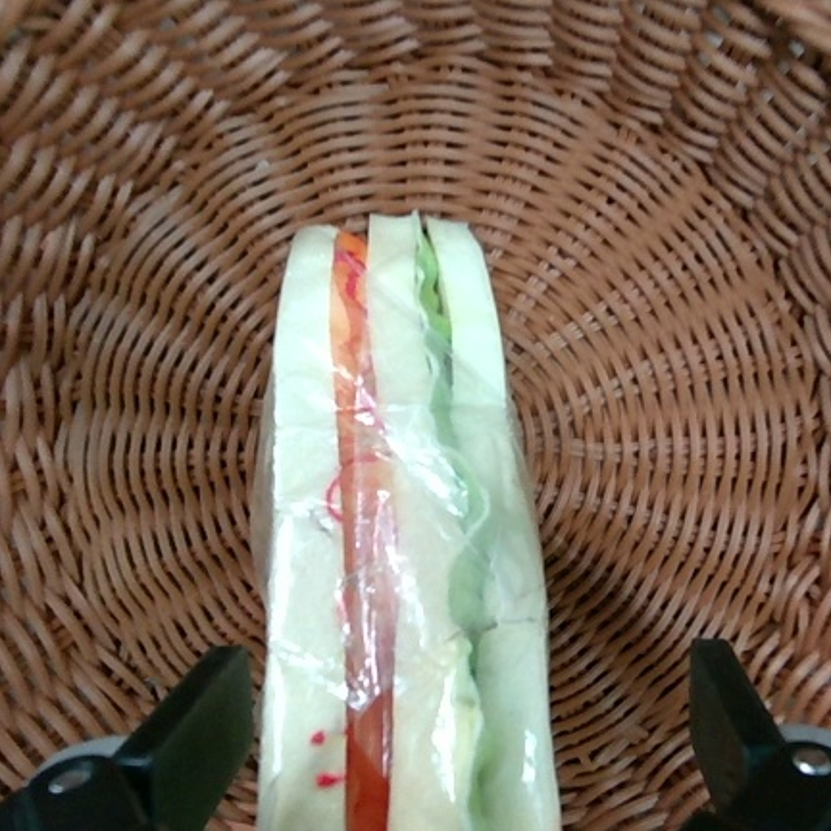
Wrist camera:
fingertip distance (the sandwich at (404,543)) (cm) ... 3.8
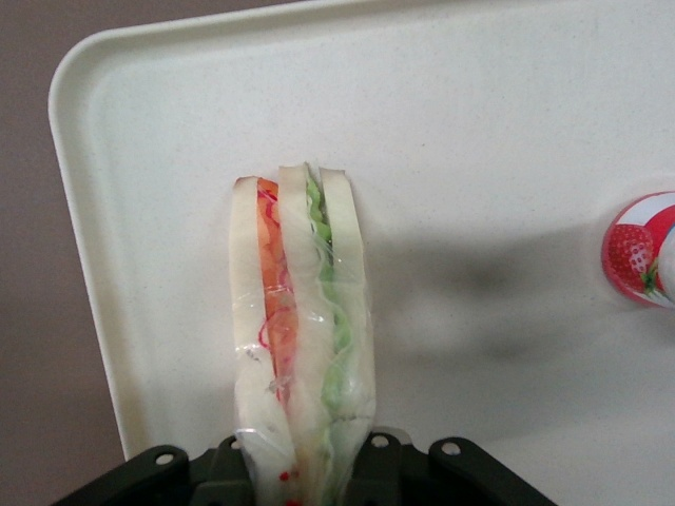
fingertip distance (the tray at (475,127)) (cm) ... 13.0
